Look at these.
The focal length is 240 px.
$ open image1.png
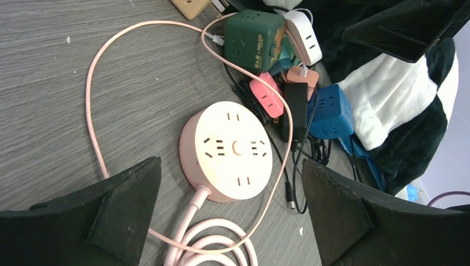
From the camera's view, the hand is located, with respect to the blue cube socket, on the left.
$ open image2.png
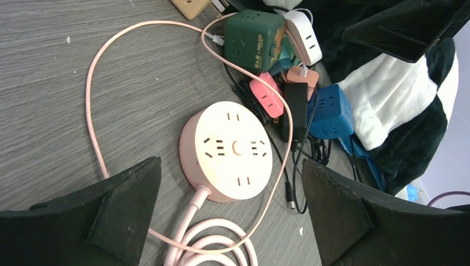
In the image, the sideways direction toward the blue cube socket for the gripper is right.
